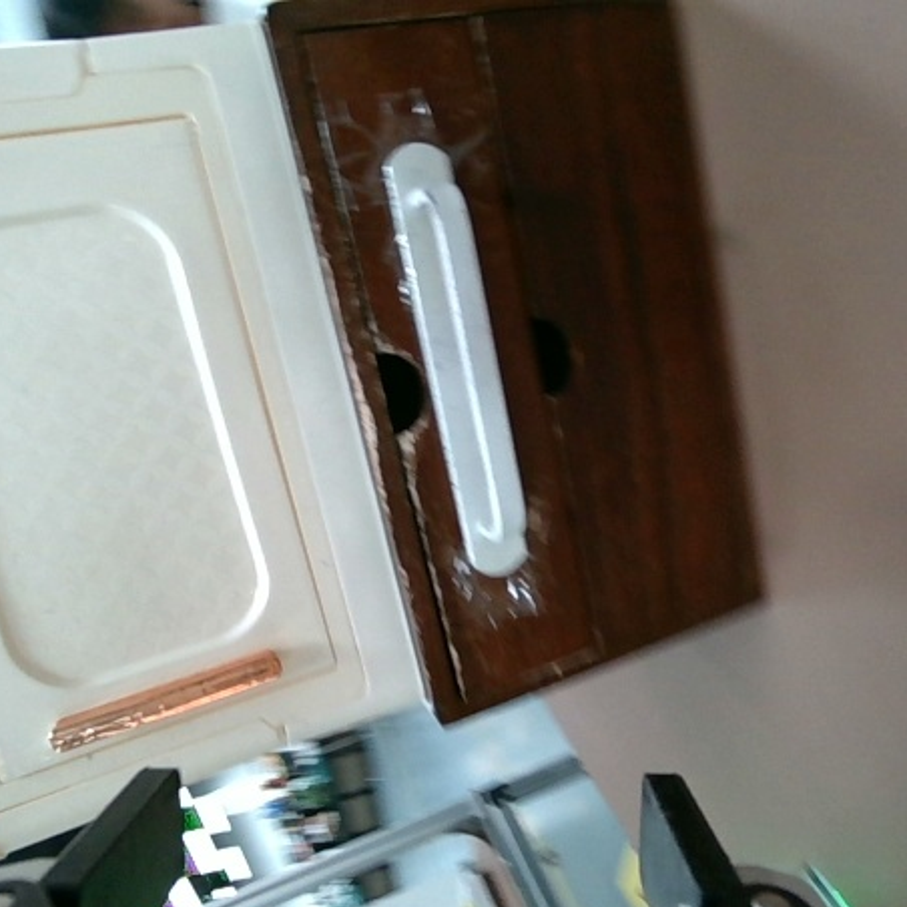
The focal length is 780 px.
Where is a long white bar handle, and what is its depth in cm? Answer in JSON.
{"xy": [458, 362], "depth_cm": 37.3}
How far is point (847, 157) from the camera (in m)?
0.327
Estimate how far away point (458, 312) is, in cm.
36.6
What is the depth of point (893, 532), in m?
0.366
